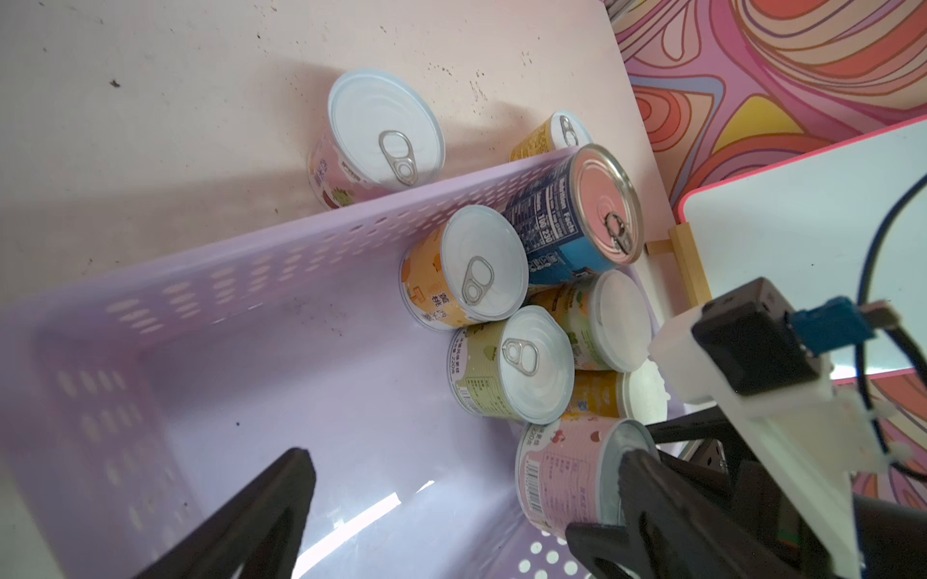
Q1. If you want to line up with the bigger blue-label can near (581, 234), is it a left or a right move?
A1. Right.

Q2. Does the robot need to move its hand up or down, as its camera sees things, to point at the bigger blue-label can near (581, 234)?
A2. Up.

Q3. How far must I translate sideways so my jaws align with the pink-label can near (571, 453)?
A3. Right 6.6 centimeters.

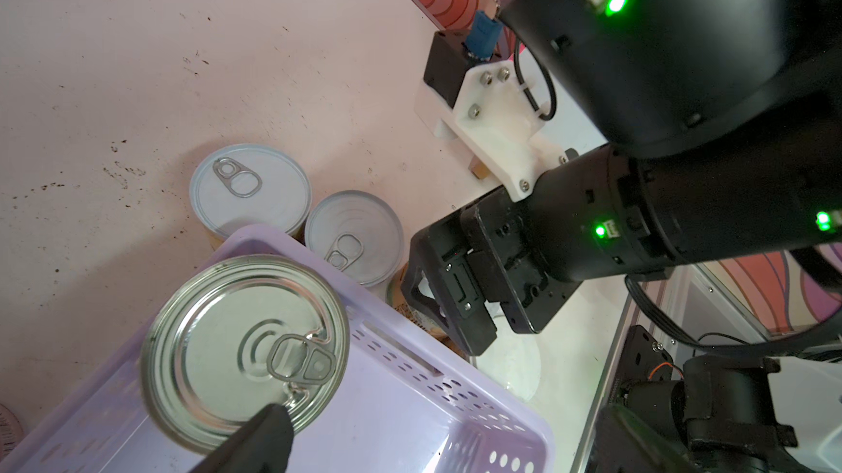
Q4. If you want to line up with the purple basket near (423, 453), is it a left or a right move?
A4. Left.

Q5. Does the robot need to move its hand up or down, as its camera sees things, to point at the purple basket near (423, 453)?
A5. Down.

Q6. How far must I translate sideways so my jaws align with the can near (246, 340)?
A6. Left 9.4 centimeters.

